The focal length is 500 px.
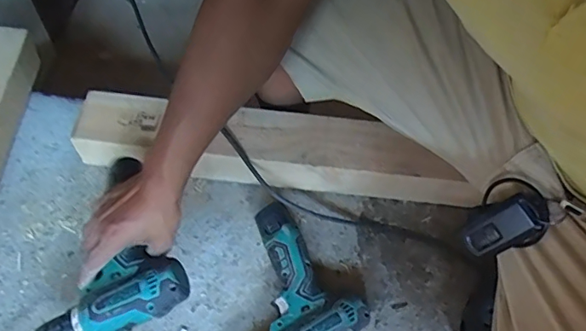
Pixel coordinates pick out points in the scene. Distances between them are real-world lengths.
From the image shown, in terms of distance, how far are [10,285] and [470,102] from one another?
0.601 m

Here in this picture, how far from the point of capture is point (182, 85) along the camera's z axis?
0.496m

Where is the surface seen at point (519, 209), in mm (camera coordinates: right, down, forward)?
(182, 35, 403)

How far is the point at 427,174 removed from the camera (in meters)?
0.679

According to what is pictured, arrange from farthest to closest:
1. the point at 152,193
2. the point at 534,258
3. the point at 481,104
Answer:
1. the point at 152,193
2. the point at 481,104
3. the point at 534,258

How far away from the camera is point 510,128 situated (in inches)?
17.12

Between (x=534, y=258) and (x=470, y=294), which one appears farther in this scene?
(x=470, y=294)

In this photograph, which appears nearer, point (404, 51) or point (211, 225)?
point (404, 51)

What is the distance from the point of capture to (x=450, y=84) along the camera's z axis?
47.8 cm

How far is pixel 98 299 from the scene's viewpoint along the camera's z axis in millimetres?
537

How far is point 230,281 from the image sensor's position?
67.2 centimetres

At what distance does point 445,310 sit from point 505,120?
0.324m

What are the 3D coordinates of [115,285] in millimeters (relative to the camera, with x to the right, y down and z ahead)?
(-192, 129, 541)

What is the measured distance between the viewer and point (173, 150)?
51.3 centimetres

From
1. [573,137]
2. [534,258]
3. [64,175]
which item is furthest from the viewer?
[64,175]

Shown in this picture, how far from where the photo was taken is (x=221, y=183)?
2.482 ft

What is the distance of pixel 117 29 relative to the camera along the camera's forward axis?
130.8cm

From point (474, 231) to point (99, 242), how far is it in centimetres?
38.1

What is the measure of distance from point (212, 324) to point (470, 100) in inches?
16.37

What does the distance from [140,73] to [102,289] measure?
870 millimetres

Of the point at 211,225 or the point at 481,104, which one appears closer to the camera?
the point at 481,104

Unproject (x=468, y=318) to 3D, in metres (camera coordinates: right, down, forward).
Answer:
(0.225, 0.196, 0.641)

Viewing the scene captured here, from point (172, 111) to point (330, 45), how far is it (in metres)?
0.183
